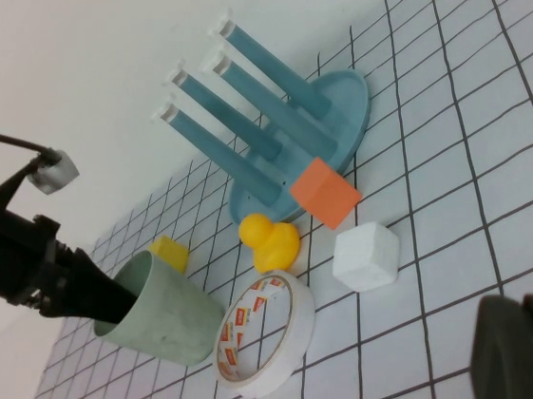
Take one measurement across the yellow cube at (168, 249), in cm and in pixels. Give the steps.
Physical size ≈ 3.7 cm
Edges: (155, 240), (186, 262)
Size in the image = √((186 - 155)² + (262 - 240)²) = 38 px
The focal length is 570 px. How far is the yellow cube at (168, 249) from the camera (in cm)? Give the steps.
Distance = focal length · physical size / size in the image = 570 · 3.7 / 38 = 55.5 cm
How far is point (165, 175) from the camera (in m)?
0.743
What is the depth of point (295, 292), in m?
0.383
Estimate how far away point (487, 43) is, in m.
0.403
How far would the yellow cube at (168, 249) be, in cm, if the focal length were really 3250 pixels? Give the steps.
Distance = focal length · physical size / size in the image = 3250 · 3.7 / 38 = 316.4 cm
